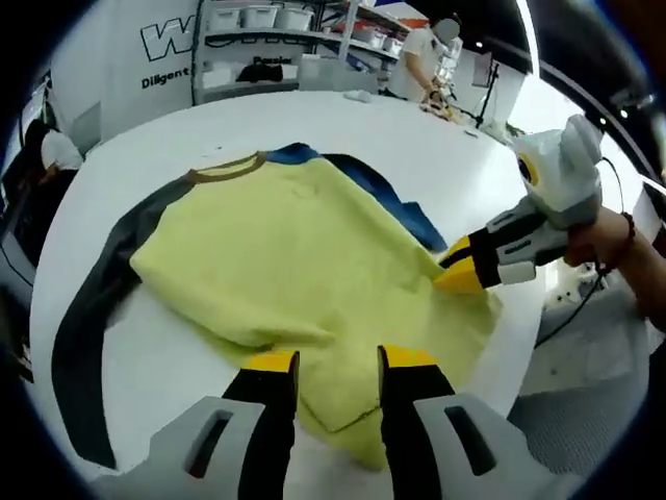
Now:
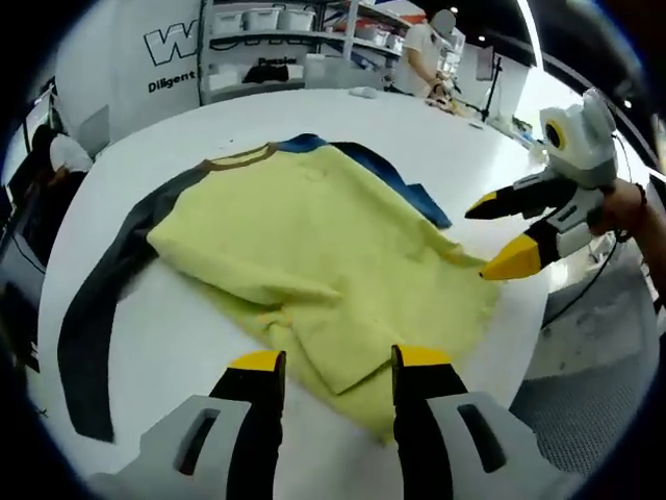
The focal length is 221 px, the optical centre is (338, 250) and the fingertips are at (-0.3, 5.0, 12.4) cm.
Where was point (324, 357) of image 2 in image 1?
[318, 397]
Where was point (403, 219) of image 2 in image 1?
[398, 245]
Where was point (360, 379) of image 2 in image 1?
[355, 418]
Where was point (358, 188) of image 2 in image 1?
[351, 207]
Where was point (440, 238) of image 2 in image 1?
[436, 266]
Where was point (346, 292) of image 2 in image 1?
[338, 331]
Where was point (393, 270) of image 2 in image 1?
[387, 302]
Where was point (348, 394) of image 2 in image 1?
[342, 432]
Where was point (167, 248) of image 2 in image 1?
[150, 276]
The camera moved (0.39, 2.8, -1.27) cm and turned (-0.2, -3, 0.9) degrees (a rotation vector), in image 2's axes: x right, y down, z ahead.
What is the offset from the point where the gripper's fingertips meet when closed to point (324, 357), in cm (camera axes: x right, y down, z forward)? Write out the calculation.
In image 1: (318, 397)
Lens distortion: too large to triangulate
Estimated depth ≈ 14.8 cm
Right of the camera ≈ -1.0 cm
Down from the camera ≈ 7.8 cm
From the fingertips = (right, down, depth) − fingertips = (-1.0, 7.8, 14.8) − (-0.3, 5.0, 12.4) = (-0.7, 2.8, 2.4) cm
Between the fingers? no
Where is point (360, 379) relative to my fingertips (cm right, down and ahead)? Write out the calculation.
In image 1: (355, 418)
Lens distortion: too large to triangulate
Estimated depth ≈ 13.8 cm
Right of the camera ≈ 1.6 cm
Down from the camera ≈ 9.2 cm
From the fingertips = (right, down, depth) − fingertips = (1.6, 9.2, 13.8) − (-0.3, 5.0, 12.4) = (1.9, 4.2, 1.4) cm
Between the fingers? no
